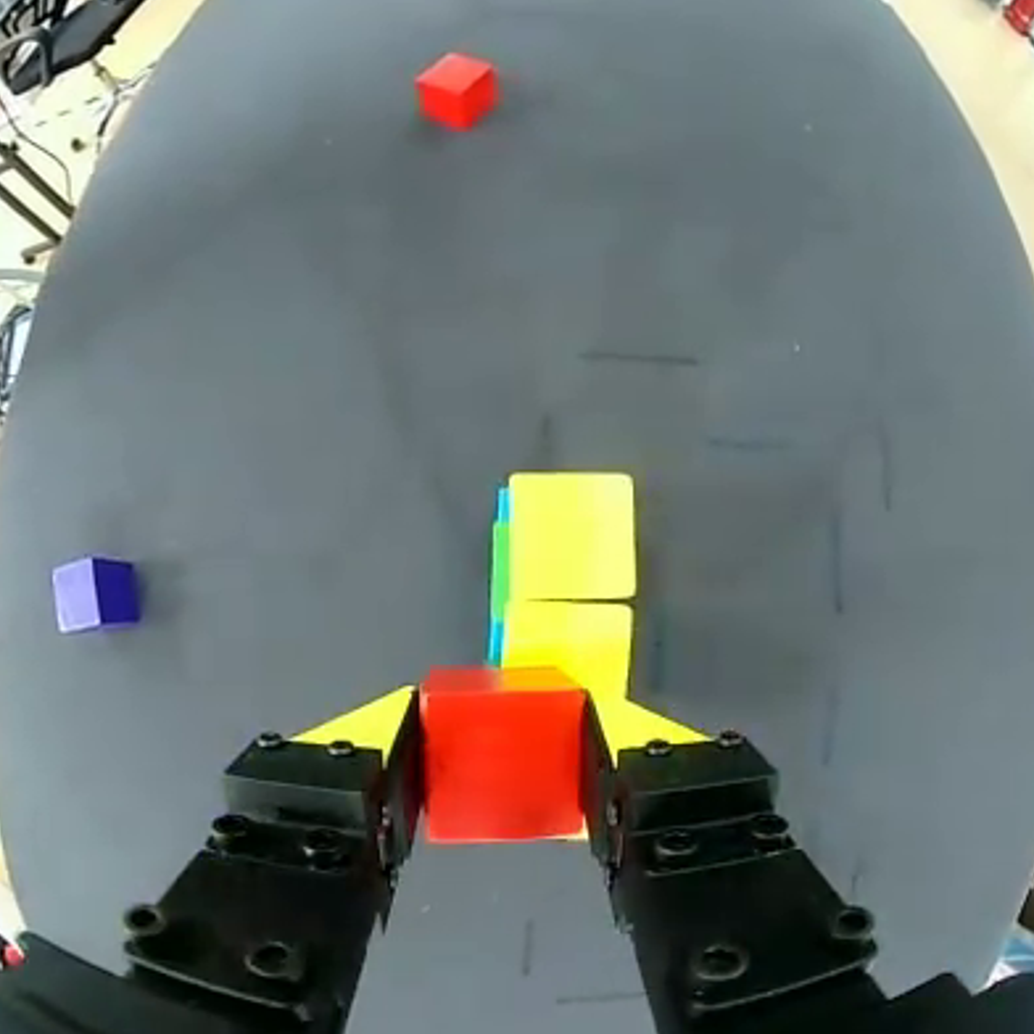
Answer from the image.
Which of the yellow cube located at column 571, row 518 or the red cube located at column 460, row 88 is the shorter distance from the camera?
The yellow cube.
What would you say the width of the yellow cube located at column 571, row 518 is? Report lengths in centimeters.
About 3.0 centimeters.
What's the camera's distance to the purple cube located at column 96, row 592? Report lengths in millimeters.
About 186 millimeters.
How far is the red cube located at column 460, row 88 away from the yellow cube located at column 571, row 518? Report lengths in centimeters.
About 23.9 centimeters.
